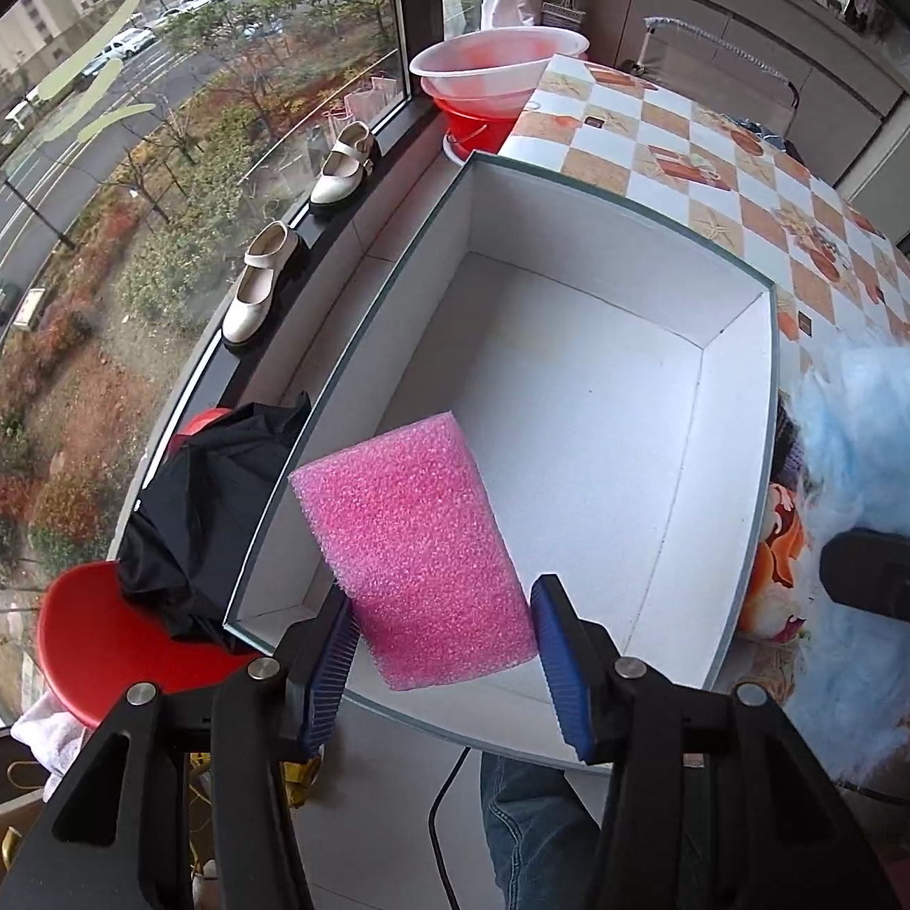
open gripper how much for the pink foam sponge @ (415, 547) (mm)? 42
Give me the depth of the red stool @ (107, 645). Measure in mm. 340
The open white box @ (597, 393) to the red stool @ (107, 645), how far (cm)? 53.9
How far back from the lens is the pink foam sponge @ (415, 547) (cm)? 10.2
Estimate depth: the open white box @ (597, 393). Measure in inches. 10.7
